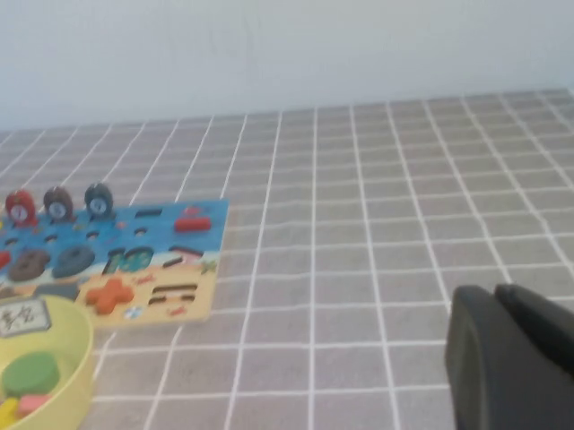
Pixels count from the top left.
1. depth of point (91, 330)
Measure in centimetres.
The depth is 32.8 centimetres.
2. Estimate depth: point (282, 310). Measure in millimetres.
Looks like 394 millimetres.
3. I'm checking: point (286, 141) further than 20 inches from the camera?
Yes
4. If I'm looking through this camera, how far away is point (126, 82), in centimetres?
I'd estimate 73.7 centimetres.
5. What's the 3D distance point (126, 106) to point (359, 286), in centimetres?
About 48.7 centimetres apart.
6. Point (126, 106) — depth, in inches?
It's 29.7 inches away.
